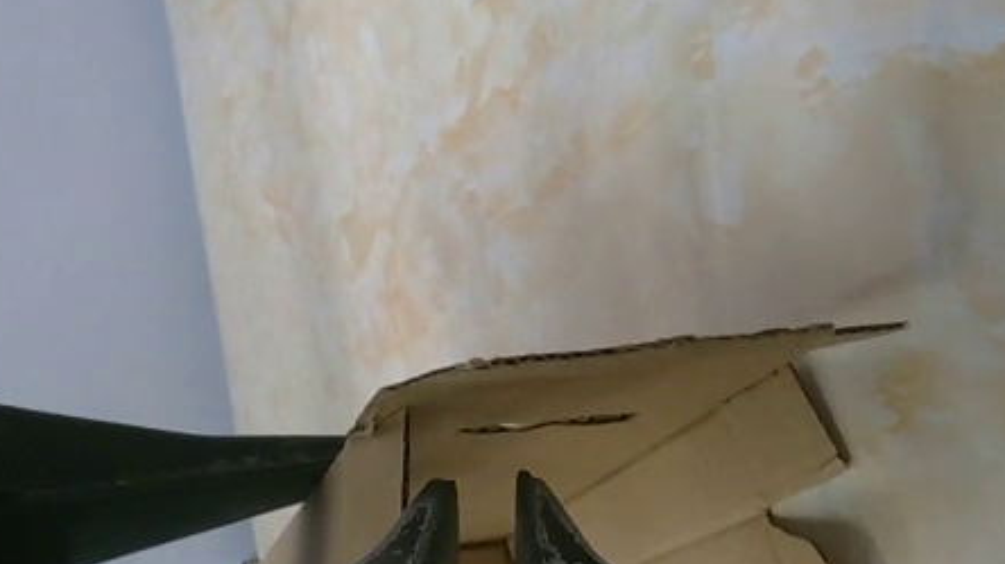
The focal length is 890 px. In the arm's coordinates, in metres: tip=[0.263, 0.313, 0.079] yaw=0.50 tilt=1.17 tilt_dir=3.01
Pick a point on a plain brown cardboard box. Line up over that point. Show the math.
Plain brown cardboard box: at (668, 442)
Spot straight below the gripper: (772, 435)
Error right in the picture ≈ -0.029 m
Error up in the picture ≈ -0.011 m
Picture right, in the arm's axes = (cos(yaw), sin(yaw)) = (cos(0.50), sin(0.50)) = (0.878, 0.479)
Picture up, in the arm's axes = (-sin(yaw), cos(yaw)) = (-0.479, 0.878)
Move = error right * picture right + error up * picture up = -0.029 * (0.878, 0.479) + (-0.011) * (-0.479, 0.878) = (-0.020, -0.024) m
Target = tip + move = (0.263, 0.313) + (-0.020, -0.024) = (0.243, 0.289) m
Distance to move = sqrt((-0.020)^2 + (-0.024)^2) = 0.031 m
Lined up before the move (within 0.02 m)? 0.031 >= 0.02, so no
